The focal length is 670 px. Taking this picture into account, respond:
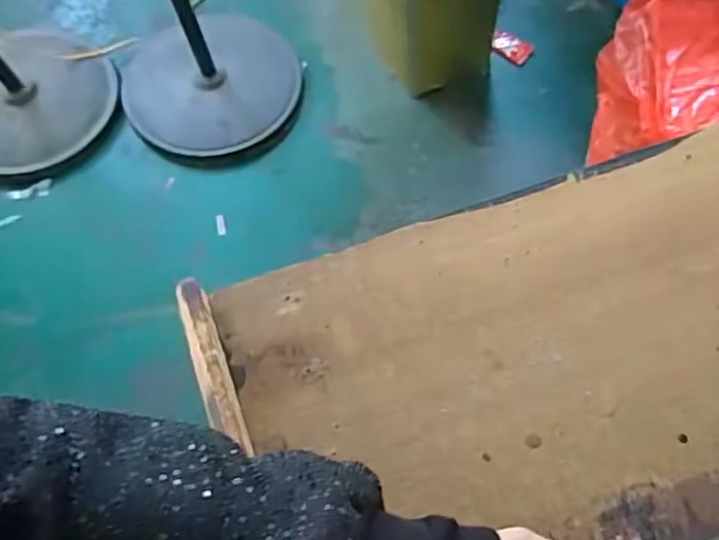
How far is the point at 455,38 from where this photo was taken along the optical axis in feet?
4.758

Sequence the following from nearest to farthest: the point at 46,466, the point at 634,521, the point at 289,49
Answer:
the point at 46,466 → the point at 634,521 → the point at 289,49

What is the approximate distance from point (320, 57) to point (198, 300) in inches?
50.55

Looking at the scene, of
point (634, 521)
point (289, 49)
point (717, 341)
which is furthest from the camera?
point (289, 49)

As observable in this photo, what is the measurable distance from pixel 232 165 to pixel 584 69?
33.48 inches

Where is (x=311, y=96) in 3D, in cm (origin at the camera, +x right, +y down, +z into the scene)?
(-10.3, -39.8, 160.0)

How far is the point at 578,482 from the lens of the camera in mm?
390

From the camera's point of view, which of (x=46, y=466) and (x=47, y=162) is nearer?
(x=46, y=466)

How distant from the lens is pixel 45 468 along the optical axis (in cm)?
28.9

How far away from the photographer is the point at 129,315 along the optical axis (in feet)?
4.806

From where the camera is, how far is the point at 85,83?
63.26 inches

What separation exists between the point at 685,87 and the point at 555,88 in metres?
0.803

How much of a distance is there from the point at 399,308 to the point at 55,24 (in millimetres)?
1602

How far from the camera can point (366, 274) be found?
1.488 feet

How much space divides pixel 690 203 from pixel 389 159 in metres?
1.097

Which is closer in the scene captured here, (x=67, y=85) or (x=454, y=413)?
(x=454, y=413)

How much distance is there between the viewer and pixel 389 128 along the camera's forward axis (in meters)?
1.529

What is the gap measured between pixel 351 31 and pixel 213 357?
1.265 meters

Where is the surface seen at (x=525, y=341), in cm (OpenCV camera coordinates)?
(10.9, 4.7, 43.1)

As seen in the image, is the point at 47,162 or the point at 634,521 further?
the point at 47,162

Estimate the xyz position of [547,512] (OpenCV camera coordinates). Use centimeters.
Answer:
(11.1, 14.4, 38.3)

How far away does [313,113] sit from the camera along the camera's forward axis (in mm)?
1579

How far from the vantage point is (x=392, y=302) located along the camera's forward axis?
0.446 meters
